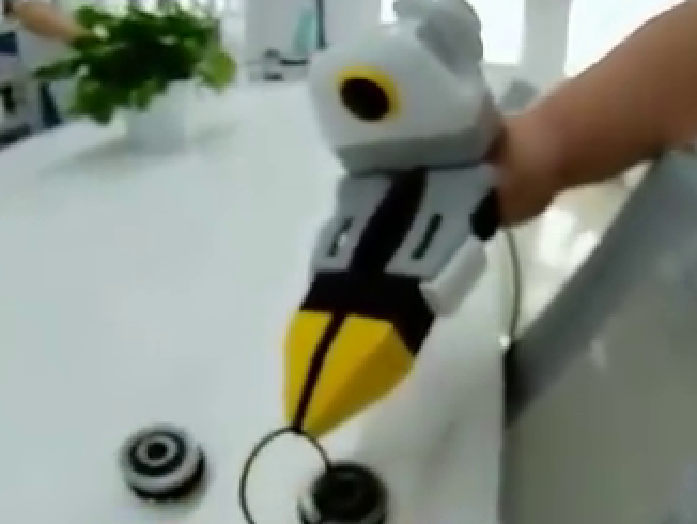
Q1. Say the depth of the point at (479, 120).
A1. Approximately 18 cm.

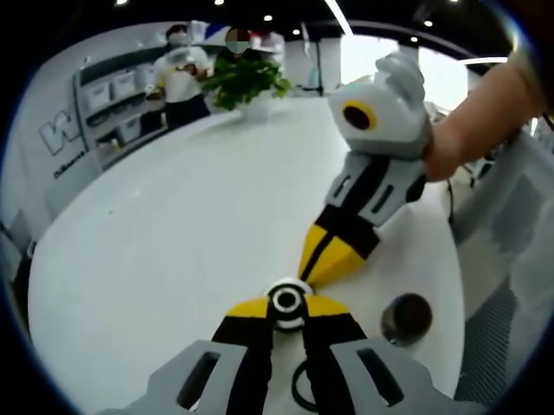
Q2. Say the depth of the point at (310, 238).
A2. Approximately 15 cm.

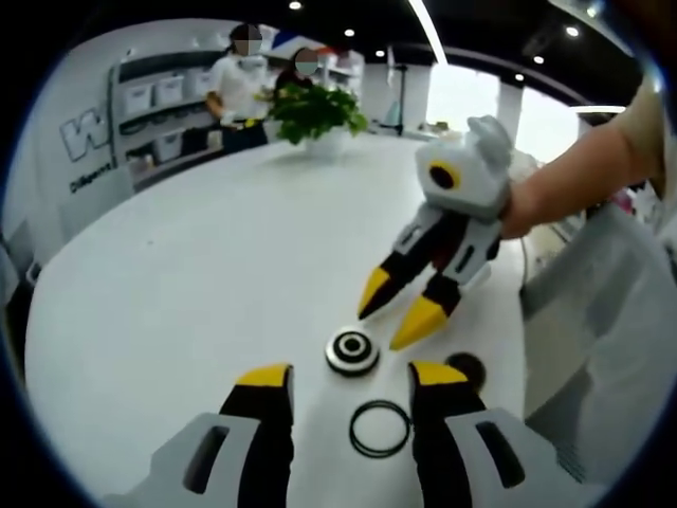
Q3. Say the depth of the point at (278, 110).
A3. Approximately 62 cm.

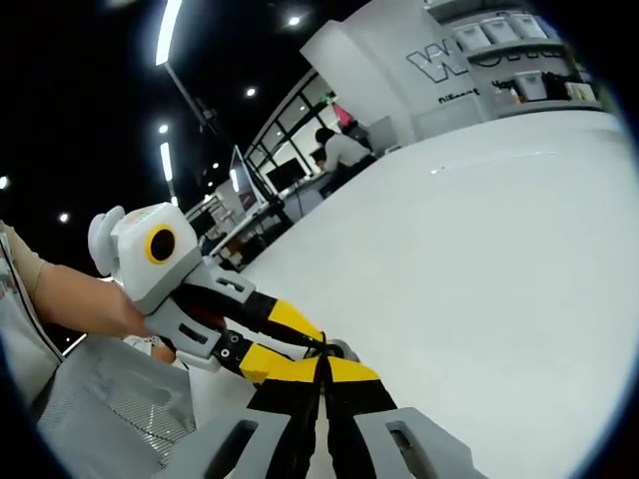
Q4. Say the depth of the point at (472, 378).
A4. Approximately 8 cm.

